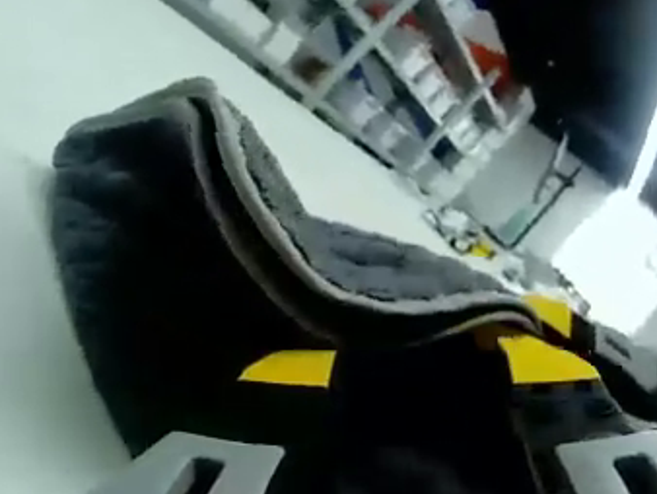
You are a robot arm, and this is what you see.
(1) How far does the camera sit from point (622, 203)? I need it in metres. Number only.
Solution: 4.71
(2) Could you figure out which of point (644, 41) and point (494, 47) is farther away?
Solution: point (494, 47)
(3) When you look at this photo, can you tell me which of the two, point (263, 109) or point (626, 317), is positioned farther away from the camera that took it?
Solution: point (626, 317)
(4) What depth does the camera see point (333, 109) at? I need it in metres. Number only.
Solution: 2.84
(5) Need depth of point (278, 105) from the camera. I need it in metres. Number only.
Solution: 0.88
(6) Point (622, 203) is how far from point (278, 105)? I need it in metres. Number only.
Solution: 5.69
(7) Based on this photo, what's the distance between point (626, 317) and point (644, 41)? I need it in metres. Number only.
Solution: 3.70
